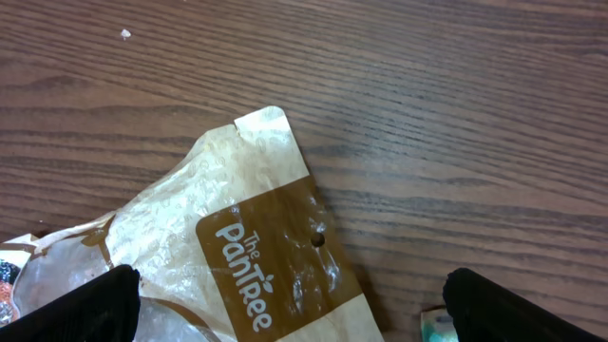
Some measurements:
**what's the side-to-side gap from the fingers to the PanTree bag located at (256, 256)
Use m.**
left: 0.022

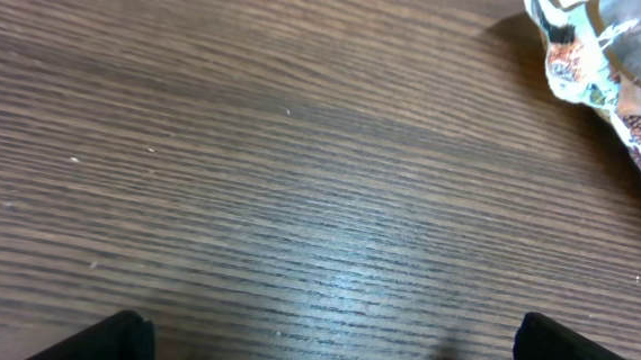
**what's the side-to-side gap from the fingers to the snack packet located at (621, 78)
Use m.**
right: 0.128

